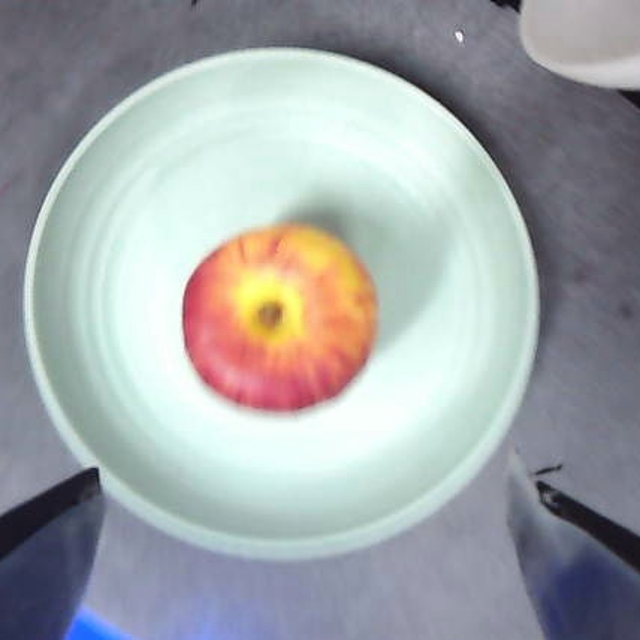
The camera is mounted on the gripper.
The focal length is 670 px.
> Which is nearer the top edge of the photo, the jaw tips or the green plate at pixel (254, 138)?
The green plate at pixel (254, 138).
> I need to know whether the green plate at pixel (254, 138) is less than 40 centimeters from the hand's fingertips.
Yes.
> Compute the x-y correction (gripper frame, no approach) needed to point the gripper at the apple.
Left 1.0 centimeters; up 0.9 centimeters.
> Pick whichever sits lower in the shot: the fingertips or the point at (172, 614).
The point at (172, 614).
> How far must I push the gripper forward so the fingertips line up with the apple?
9.8 centimeters.
